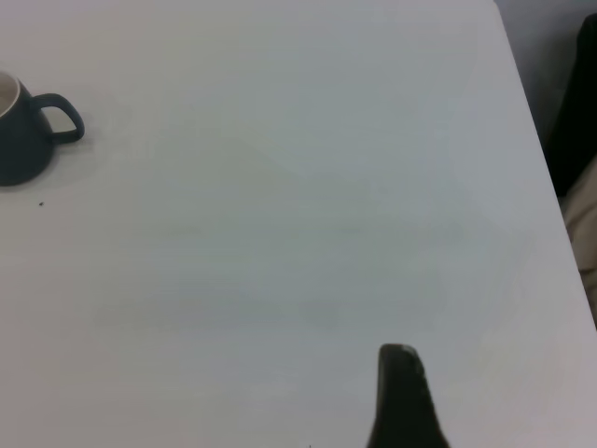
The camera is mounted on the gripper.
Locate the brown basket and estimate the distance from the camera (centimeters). I don't see any brown basket in this image.
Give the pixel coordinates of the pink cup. There isn't a pink cup in this view.
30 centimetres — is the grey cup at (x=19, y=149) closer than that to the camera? no
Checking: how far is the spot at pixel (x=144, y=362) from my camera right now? 48.1 centimetres
